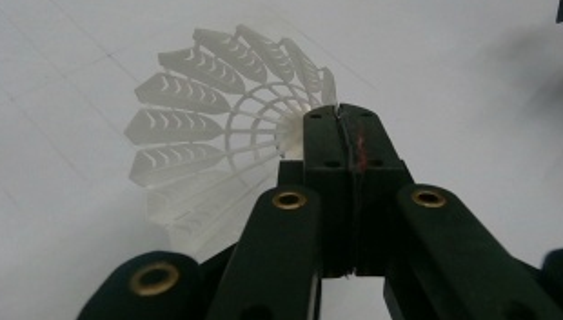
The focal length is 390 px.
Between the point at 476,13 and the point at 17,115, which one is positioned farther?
the point at 476,13

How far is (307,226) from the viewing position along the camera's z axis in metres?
0.071

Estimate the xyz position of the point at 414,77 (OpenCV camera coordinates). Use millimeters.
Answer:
(100, -62, 287)

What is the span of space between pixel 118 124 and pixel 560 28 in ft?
1.261

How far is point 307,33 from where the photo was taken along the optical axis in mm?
300

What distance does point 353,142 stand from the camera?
0.102 meters

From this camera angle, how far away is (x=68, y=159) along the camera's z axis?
21.9 centimetres

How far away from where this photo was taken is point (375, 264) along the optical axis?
0.088 metres

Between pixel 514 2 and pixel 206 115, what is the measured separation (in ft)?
1.148

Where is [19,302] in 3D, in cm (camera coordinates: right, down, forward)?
(-11.3, 6.2, 17.8)

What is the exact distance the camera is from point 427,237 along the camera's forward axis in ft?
0.217

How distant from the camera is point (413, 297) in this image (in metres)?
0.075

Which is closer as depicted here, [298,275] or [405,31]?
[298,275]

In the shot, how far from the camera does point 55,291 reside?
182 mm

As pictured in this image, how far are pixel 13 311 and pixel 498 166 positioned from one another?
0.275 m

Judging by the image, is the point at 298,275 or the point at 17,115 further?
the point at 17,115

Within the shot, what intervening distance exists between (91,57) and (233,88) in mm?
145

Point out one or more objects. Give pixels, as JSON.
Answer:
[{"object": "white shuttlecock", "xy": [224, 110]}]
